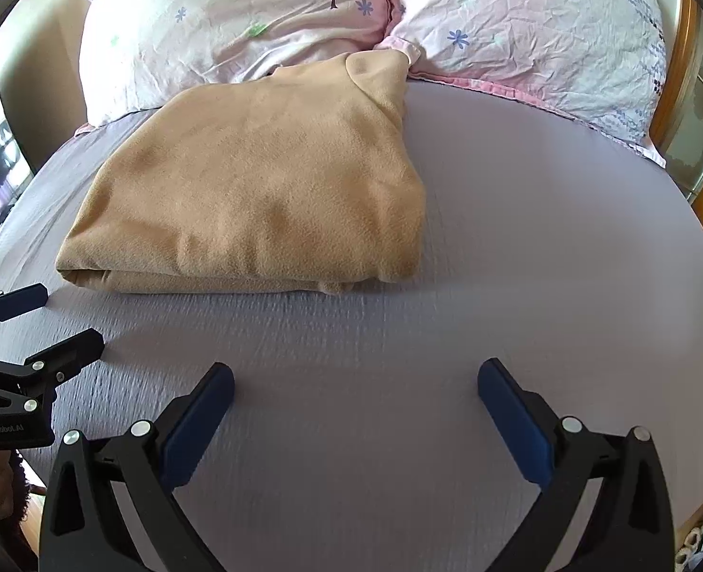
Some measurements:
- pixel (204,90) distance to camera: 17.3 cm
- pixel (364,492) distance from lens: 9.3 cm
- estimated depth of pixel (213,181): 12.6 cm
